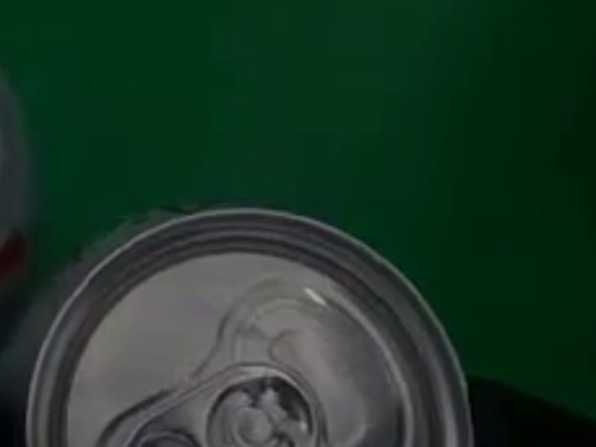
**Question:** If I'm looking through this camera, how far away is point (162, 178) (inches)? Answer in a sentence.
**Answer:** The camera sees point (162, 178) at a depth of 8.5 in.

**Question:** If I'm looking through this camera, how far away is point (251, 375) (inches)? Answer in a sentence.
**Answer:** The camera sees point (251, 375) at a depth of 3.8 in.

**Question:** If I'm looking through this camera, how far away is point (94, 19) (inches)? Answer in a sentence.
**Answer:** The camera sees point (94, 19) at a depth of 8.7 in.

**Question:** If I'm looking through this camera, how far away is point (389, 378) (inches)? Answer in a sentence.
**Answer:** The camera sees point (389, 378) at a depth of 4.0 in.

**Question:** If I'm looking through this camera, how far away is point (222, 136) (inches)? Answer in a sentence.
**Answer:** The camera sees point (222, 136) at a depth of 8.8 in.

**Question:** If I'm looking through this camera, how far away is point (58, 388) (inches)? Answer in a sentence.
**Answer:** The camera sees point (58, 388) at a depth of 3.5 in.

